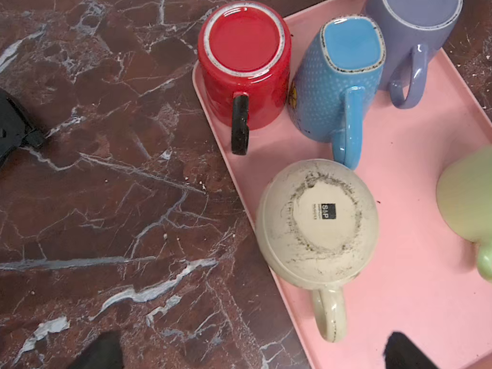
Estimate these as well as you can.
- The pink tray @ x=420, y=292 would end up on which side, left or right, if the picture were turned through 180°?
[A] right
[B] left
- [B] left
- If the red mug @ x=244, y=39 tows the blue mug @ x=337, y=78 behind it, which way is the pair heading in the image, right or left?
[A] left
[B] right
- [A] left
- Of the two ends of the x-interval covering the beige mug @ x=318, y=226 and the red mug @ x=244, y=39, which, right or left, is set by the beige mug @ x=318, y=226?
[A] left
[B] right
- [B] right
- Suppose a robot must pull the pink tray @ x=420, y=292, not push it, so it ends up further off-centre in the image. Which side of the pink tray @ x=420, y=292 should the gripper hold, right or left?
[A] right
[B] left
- [A] right
